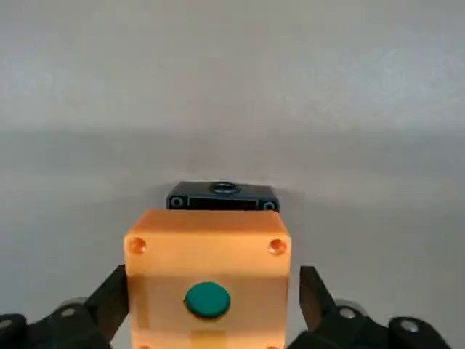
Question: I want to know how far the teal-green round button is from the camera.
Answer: 5.1 inches

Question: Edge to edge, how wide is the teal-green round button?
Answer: 0.8 inches

